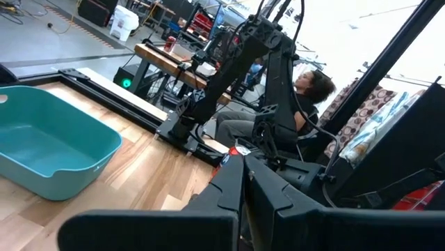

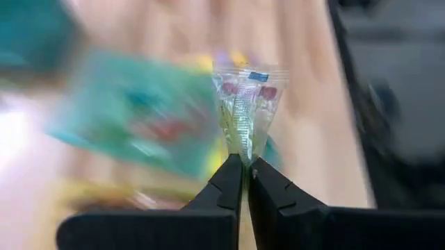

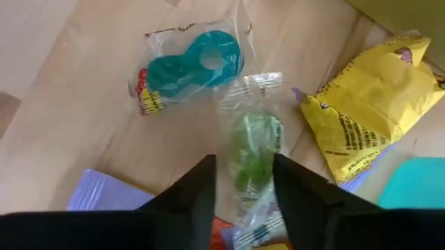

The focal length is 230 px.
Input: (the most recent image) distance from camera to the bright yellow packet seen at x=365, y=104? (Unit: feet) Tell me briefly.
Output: The bright yellow packet seen at x=365, y=104 sits 0.3 feet from the camera.
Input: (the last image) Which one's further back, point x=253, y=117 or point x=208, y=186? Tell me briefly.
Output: Seen from the camera, of point x=253, y=117 and point x=208, y=186 the further one is point x=253, y=117.
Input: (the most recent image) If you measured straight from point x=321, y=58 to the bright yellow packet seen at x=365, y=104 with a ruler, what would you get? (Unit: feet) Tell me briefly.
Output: The distance from point x=321, y=58 to the bright yellow packet seen at x=365, y=104 is 0.1 feet.
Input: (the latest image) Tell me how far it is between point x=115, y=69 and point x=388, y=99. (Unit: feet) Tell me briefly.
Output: The estimated distance from point x=388, y=99 to point x=115, y=69 is 0.4 feet.
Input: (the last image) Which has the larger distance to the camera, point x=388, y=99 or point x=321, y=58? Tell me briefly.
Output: Between point x=321, y=58 and point x=388, y=99, the one that lies farther from the camera is point x=321, y=58.
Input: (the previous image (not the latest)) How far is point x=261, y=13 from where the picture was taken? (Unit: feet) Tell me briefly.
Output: Relative to the camera, point x=261, y=13 sits at a depth of 1.3 feet.
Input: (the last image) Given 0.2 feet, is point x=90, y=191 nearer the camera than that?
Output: no
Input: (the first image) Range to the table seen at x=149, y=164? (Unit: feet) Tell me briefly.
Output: The range from the camera to the table seen at x=149, y=164 is 1.8 feet.
